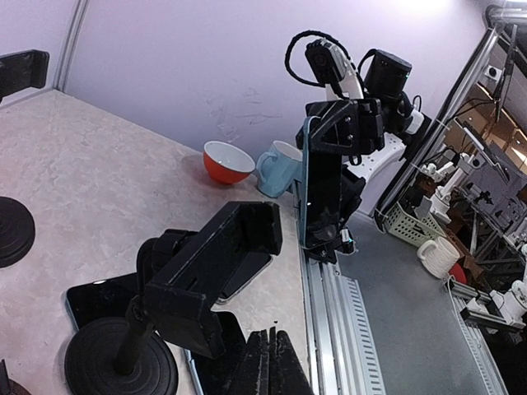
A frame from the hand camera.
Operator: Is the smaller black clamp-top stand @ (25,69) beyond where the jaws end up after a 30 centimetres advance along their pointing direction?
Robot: No.
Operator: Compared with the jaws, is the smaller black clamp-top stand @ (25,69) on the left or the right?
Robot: That's left.
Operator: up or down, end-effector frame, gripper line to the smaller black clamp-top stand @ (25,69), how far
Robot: 11 centimetres up in the tool frame.
